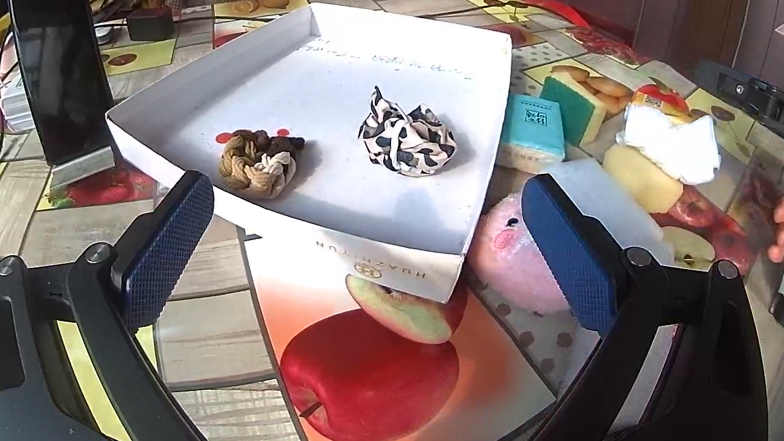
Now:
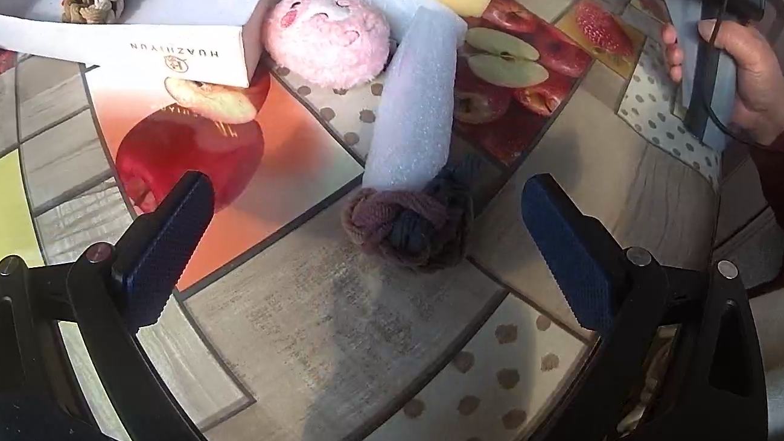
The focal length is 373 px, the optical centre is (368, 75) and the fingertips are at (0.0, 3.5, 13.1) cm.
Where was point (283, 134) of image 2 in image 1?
[479, 359]
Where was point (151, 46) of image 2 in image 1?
[343, 251]
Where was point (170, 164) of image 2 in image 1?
[349, 382]
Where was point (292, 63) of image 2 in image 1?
[499, 285]
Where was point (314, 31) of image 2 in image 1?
[536, 260]
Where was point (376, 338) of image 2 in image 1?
out of view
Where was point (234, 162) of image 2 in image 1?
[425, 388]
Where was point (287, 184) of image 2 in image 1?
[477, 414]
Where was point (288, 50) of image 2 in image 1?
[501, 274]
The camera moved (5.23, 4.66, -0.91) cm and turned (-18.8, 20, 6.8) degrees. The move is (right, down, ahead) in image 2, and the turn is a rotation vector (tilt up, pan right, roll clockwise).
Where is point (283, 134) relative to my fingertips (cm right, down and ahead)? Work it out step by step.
In image 1: (479, 359)
Lens distortion: too large to triangulate
Depth ≈ 18.1 cm
Right of the camera ≈ -4.2 cm
Down from the camera ≈ 3.0 cm
From the fingertips = (right, down, depth) - fingertips = (-4.2, 3.0, 18.1) - (0.0, 3.5, 13.1) = (-4.2, -0.5, 5.0) cm
Between the fingers? no
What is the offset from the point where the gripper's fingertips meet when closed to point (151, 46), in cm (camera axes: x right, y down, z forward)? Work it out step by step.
In image 1: (343, 251)
Lens distortion: too large to triangulate
Depth ≈ 17.2 cm
Right of the camera ≈ -11.4 cm
Down from the camera ≈ -1.5 cm
From the fingertips = (right, down, depth) - fingertips = (-11.4, -1.5, 17.2) - (0.0, 3.5, 13.1) = (-11.4, -5.0, 4.1) cm
Between the fingers? no
